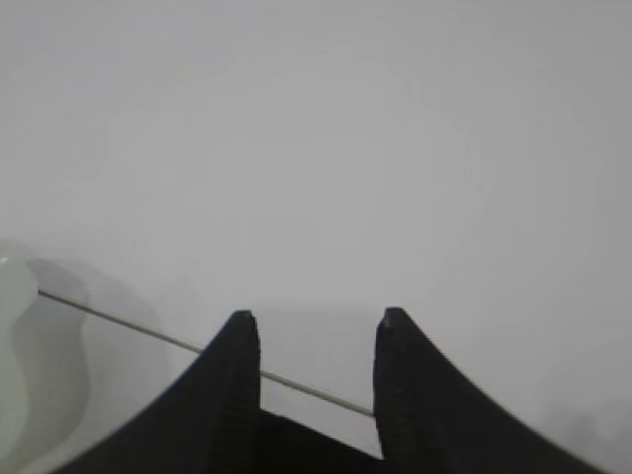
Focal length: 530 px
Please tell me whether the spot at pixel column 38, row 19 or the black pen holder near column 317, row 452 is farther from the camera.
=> the spot at pixel column 38, row 19
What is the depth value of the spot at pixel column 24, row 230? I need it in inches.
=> 13.9 inches
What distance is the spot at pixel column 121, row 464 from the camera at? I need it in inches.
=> 2.6 inches
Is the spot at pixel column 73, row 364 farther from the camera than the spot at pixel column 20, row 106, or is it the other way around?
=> the spot at pixel column 20, row 106
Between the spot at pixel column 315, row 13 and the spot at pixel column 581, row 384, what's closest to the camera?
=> the spot at pixel column 581, row 384
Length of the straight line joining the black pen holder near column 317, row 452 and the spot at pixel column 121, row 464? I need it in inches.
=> 3.1 inches
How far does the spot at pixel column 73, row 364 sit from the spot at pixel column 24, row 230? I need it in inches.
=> 4.9 inches
